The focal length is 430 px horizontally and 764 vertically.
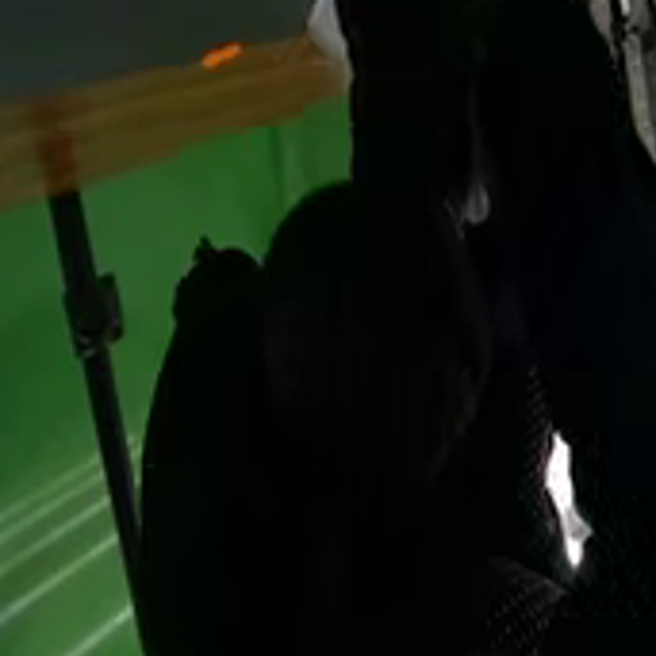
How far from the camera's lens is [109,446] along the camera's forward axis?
1.207 ft

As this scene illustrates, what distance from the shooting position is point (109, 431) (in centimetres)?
36.8

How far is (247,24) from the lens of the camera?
0.788 ft

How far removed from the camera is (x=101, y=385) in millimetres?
365

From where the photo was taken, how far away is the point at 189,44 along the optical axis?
0.231m

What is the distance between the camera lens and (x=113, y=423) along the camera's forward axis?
0.368 m
